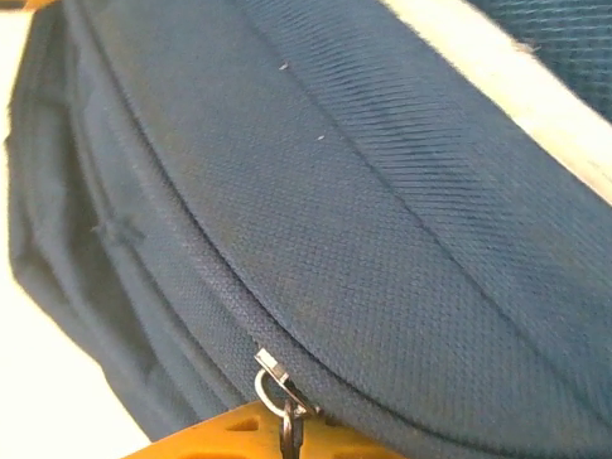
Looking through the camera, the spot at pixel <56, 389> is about 23.1 cm away.
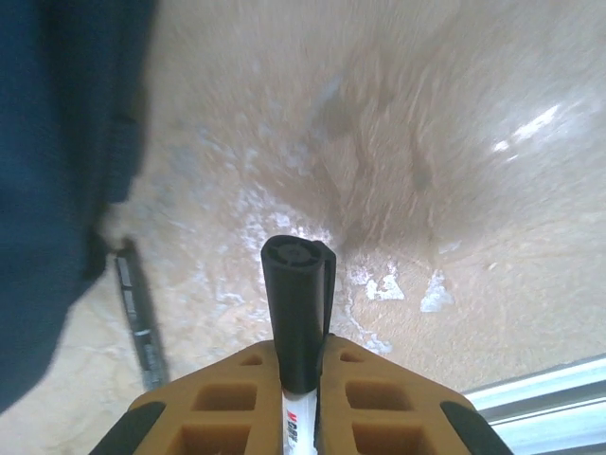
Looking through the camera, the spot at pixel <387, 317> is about 12.4 cm away.
